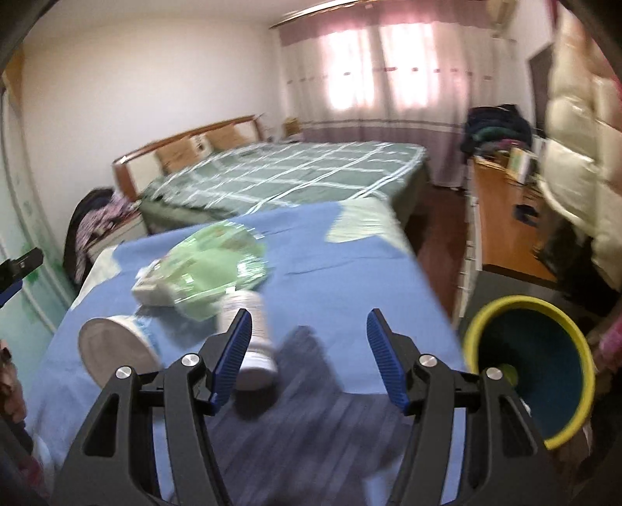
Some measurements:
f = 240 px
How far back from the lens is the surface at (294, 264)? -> Somewhere near 0.312 meters.
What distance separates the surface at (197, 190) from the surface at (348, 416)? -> The distance is about 1.663 meters.
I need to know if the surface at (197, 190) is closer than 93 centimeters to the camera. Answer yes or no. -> No.
